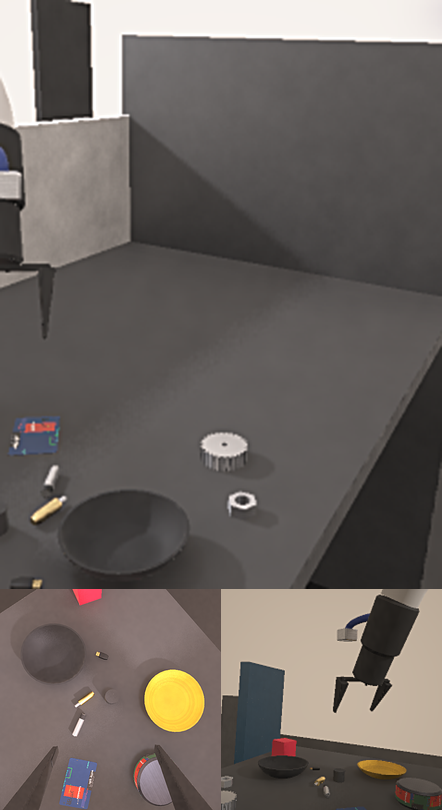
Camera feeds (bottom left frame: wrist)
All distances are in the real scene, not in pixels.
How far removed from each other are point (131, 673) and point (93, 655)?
0.088 metres

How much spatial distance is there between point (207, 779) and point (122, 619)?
38.3 cm

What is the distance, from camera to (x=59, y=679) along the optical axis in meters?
0.295

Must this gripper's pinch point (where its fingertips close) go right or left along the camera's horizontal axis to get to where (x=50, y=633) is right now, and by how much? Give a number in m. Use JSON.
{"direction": "left", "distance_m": 0.114}

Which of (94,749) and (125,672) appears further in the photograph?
(125,672)

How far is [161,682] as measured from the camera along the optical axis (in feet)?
1.049

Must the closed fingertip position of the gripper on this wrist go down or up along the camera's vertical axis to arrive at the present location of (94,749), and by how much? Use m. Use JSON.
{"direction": "down", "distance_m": 0.054}

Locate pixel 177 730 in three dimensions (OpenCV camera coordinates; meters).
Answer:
(0.129, 0.059, 0.297)

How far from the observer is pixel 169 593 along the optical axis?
13.85 inches

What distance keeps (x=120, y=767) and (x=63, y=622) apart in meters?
0.319

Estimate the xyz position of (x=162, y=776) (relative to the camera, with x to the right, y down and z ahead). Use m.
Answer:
(0.093, 0.137, 0.273)

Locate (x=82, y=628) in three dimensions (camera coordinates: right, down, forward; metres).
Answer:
(-0.059, -0.151, 0.325)

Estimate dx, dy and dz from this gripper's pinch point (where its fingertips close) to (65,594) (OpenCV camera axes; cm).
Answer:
(-9.3, -27.1, 18.9)

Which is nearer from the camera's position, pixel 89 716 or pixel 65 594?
pixel 89 716

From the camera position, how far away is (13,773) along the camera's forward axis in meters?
0.284

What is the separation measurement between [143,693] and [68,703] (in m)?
0.156

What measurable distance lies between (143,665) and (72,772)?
0.853ft

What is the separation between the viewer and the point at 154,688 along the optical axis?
0.317m

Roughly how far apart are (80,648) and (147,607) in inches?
7.14

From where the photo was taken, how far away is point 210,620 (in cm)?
126.8

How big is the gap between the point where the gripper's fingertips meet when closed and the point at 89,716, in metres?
0.172

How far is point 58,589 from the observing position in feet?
1.079

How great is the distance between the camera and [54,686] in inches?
12.09

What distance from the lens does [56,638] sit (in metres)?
0.308
